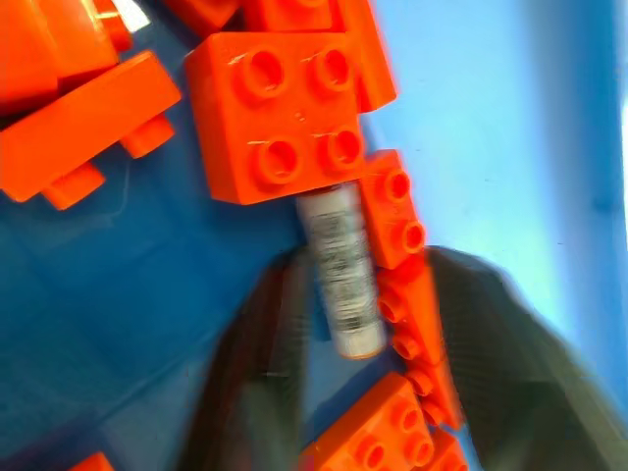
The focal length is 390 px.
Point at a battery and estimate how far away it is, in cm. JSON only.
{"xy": [330, 211], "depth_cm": 9.6}
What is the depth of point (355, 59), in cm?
9.0
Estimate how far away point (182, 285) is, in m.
0.090
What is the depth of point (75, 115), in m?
0.064
